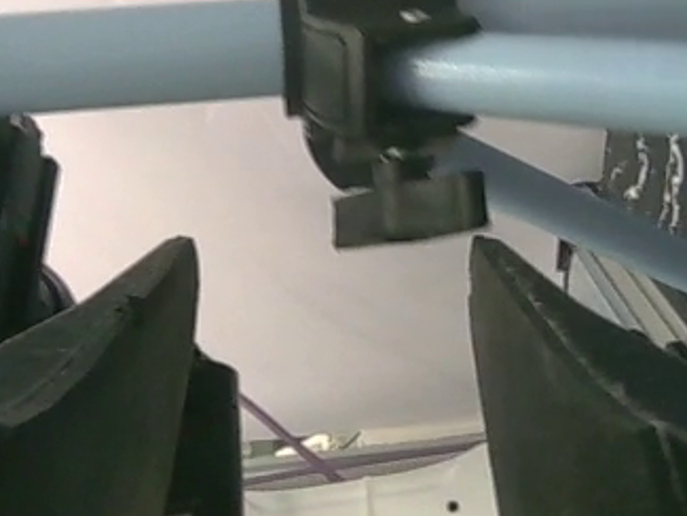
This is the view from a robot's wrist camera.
Q1. How close are the fingertips to the black leg hub near [373, 43], distance-wise? Report lengths in cm.
A1. about 3.9 centimeters

